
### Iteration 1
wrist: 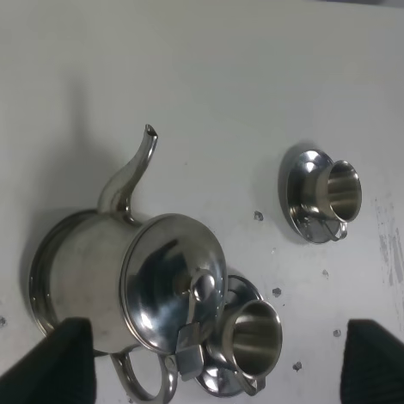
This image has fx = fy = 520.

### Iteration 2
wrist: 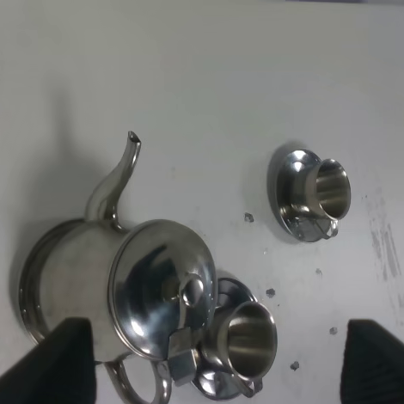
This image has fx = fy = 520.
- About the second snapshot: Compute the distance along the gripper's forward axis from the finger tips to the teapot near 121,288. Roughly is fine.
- Around 0.12 m.
